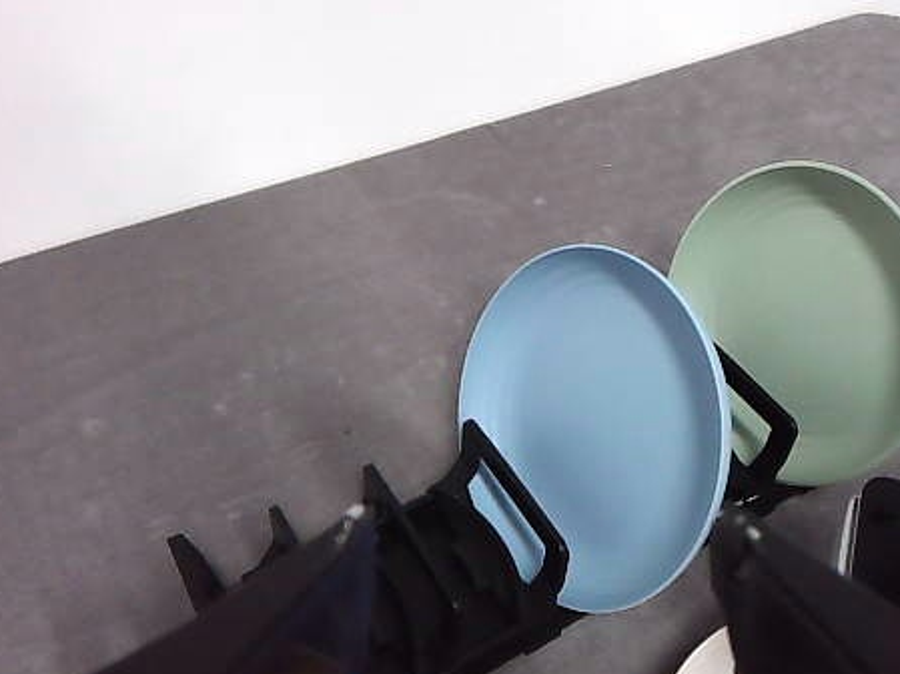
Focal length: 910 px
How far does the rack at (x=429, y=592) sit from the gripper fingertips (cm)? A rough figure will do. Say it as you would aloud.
forty-one centimetres

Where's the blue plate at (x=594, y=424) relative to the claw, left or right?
right

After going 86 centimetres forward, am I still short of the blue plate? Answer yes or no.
no

